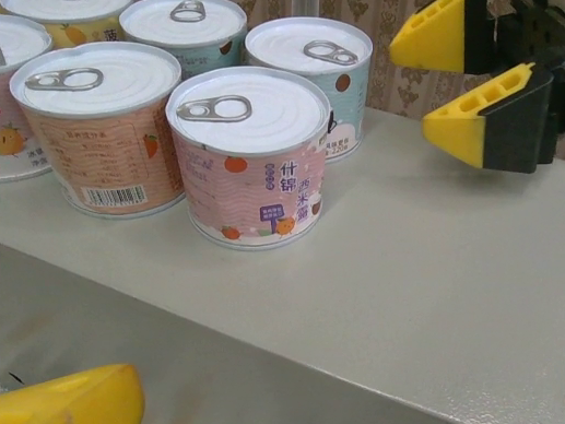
[request] depth from camera for the pink can at (20, 39)
A) 227 mm
B) 410 mm
[reply] A
[request] which way to nudge the arm for the pink-labelled can at (248, 124), left or right
A) right
B) left
[reply] B
[request] Is the pink can at (20, 39) sitting left or right of the fingertips?
A) right
B) left
[reply] B
[request] depth from camera for the pink-labelled can at (248, 124)
A) 98 mm
B) 375 mm
C) 733 mm
D) 192 mm
[reply] D
